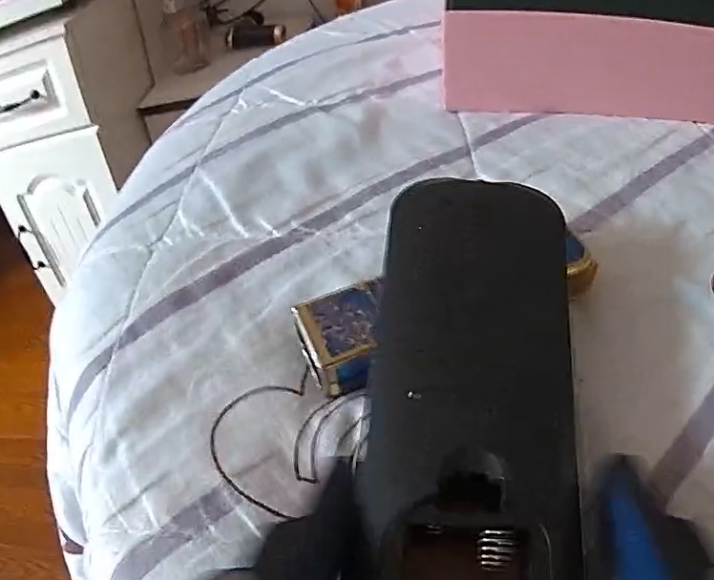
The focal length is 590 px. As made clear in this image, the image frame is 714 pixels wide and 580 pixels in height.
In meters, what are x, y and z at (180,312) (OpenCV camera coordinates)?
(-0.052, 0.006, 0.166)

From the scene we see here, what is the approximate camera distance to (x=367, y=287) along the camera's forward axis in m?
0.145

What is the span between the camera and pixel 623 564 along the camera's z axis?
0.270ft

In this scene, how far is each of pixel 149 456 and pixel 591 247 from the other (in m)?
0.136

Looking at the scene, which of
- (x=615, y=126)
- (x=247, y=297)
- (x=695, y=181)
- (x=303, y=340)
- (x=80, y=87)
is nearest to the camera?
(x=303, y=340)

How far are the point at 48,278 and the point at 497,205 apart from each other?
1.234m

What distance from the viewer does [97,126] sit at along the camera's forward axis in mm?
922

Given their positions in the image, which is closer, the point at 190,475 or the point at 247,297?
the point at 190,475

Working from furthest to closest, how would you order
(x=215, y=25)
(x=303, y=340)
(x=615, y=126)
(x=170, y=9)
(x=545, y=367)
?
(x=215, y=25)
(x=170, y=9)
(x=615, y=126)
(x=303, y=340)
(x=545, y=367)

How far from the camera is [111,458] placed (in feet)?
0.441

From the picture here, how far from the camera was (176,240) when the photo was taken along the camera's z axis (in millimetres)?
192

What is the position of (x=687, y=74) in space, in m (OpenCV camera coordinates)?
(0.138, -0.097, 0.213)

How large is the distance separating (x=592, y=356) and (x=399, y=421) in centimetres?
5.8

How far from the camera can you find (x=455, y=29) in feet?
0.725

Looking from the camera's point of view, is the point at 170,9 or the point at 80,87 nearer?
the point at 80,87

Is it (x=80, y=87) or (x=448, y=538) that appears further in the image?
(x=80, y=87)

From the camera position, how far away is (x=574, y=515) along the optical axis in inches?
3.71

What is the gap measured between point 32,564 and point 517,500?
3.494 ft

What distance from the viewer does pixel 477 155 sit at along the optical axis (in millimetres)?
212

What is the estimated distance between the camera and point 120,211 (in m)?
0.217

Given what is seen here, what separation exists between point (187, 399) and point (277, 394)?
24 millimetres

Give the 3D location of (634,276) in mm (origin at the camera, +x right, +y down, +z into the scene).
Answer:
(79, -5, 155)
